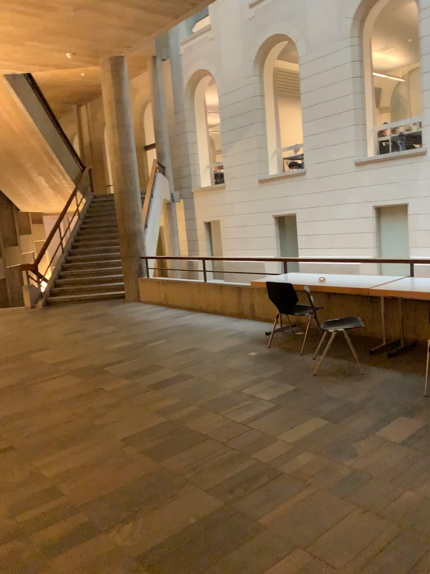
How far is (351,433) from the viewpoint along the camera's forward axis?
10.9 feet

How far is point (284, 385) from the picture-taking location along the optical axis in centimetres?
436

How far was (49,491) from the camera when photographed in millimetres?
2895

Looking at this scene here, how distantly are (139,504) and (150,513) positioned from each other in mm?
116

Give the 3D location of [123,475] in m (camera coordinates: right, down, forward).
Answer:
(-0.59, 1.20, 3.01)

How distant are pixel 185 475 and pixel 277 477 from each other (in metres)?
0.57

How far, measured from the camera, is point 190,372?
4984 mm

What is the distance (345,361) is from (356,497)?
2.39 metres

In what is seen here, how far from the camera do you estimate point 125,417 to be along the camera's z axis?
3922 millimetres

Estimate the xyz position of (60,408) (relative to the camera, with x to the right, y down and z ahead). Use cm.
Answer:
(-138, 109, 421)

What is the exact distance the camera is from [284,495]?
265cm

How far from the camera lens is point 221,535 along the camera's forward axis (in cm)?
237

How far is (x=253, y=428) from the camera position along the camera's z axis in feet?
11.6

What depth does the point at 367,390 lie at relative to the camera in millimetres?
4086

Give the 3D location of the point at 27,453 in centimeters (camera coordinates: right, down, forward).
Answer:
(-136, 120, 342)
